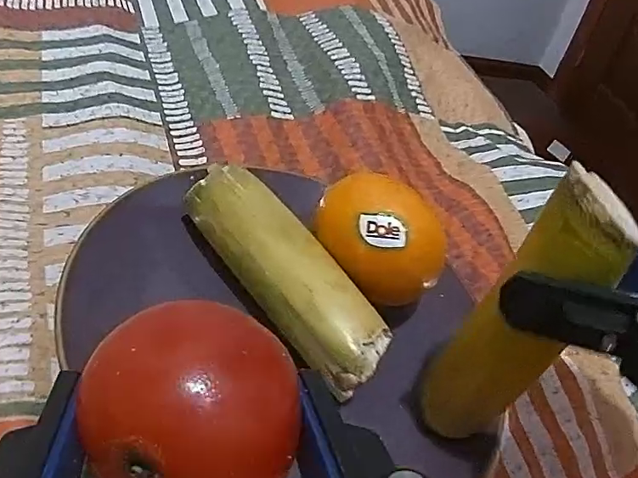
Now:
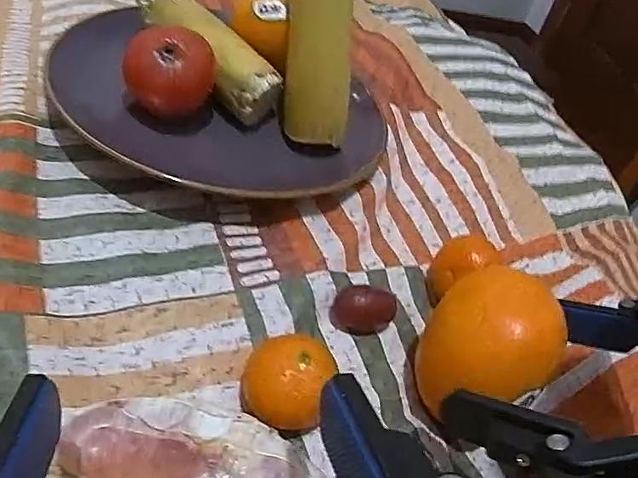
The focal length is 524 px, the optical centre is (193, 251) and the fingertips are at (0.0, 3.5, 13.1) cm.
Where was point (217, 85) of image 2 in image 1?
[307, 365]
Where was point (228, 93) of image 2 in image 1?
[323, 369]
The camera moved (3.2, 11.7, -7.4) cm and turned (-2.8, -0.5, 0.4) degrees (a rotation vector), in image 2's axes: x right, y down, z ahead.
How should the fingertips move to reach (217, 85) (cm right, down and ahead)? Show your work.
Match in image 1: (307, 365)
Lens distortion: small
Without the rotation = (307, 365) rotated by (2.8, 0.5, -0.4) degrees = (311, 338)
Parallax in y = 338 − 85 = 253 px
Pixels from centre = 338 − 251 = 87 px
Depth = (focal length × move down − pixels from centre × move ahead) / parallax = (524 × 11.7 − 87 × (-7.4)) / 253 = (6130.8 − (-643.8)) / 253 = 6774.6 / 253 = 26.8 cm
Right of the camera ≈ 1.3 cm
Down from the camera ≈ -8.8 cm
Offset = (right, down, depth) − fingertips = (1.3, -8.8, 26.8) − (0.0, 3.5, 13.1) = (1.3, -12.3, 13.7) cm
Between the fingers? no
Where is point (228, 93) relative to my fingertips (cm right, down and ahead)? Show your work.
Match in image 1: (323, 369)
Lens distortion: small
Without the rotation = (323, 369) rotated by (2.8, 0.5, -0.4) degrees = (327, 342)
Parallax in y = 342 − 93 = 249 px
Pixels from centre = 342 − 251 = 91 px
Depth = (focal length × move down − pixels from centre × move ahead) / parallax = (524 × 11.7 − 91 × (-7.4)) / 249 = (6130.8 − (-673.4)) / 249 = 6804.2 / 249 = 27.3 cm
Right of the camera ≈ 1.9 cm
Down from the camera ≈ -8.5 cm
Offset = (right, down, depth) − fingertips = (1.9, -8.5, 27.3) − (0.0, 3.5, 13.1) = (1.9, -12.0, 14.2) cm
Between the fingers? no
